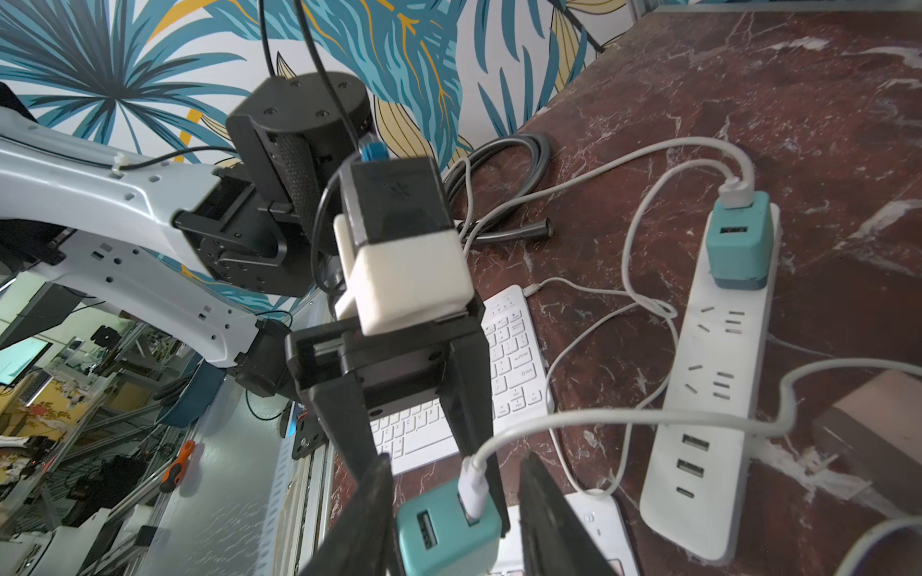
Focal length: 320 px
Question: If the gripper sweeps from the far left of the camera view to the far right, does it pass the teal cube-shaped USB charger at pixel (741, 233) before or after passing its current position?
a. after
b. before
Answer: a

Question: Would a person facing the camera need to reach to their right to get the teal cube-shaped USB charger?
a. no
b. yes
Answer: a

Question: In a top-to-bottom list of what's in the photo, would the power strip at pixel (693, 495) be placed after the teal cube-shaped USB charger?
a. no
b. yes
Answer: b

